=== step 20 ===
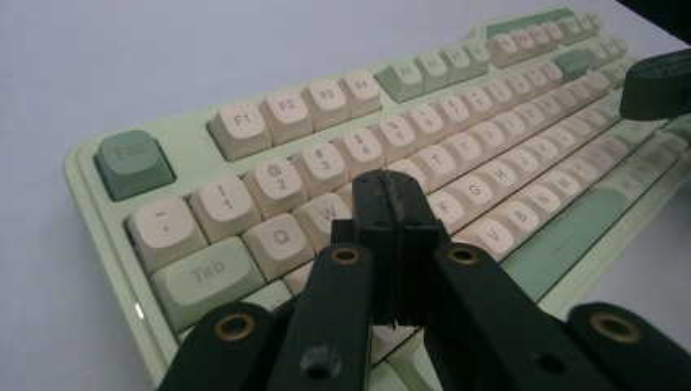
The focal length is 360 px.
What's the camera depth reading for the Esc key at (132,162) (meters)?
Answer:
0.108 m
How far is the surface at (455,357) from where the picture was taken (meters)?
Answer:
0.067 m
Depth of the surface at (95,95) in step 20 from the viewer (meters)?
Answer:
0.167 m
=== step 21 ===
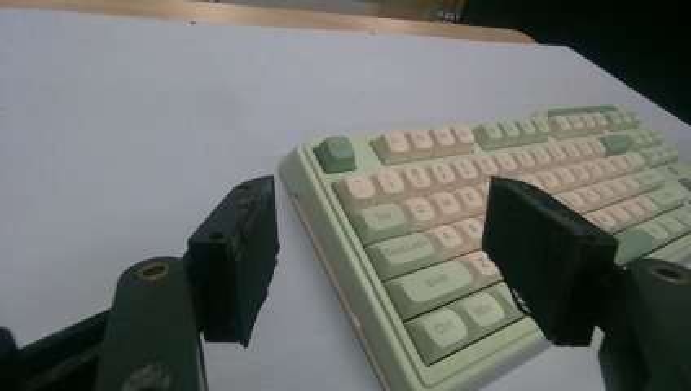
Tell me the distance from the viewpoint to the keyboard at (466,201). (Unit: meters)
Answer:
0.199 m
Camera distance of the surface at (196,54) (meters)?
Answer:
0.289 m
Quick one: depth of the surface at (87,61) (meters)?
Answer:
0.247 m
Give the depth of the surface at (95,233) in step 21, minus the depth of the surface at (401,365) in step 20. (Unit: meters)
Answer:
0.060 m
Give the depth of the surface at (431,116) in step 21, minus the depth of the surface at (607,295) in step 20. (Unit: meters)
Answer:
0.147 m
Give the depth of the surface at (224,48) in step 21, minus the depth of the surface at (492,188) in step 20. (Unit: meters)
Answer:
0.157 m
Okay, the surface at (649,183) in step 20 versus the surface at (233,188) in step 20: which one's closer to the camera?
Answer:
the surface at (233,188) in step 20
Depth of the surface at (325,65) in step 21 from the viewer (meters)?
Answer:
0.331 m
